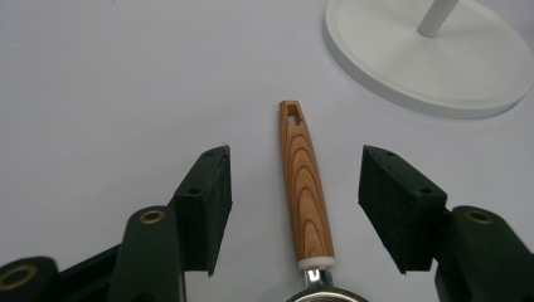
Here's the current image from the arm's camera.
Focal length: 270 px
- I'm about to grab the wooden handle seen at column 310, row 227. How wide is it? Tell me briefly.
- Around 21 mm, I'd say.
